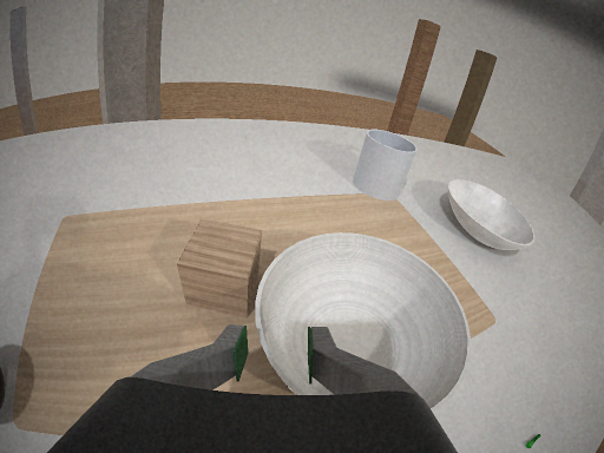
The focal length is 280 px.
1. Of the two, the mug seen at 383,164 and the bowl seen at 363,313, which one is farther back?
the mug
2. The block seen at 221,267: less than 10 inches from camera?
yes
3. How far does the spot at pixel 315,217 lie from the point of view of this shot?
roughly 13.1 inches
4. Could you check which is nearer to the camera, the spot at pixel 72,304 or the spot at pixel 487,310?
the spot at pixel 72,304
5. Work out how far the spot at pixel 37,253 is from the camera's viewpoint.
roughly 8.1 inches
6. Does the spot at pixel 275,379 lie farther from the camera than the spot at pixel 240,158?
no
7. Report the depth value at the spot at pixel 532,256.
roughly 14.1 inches
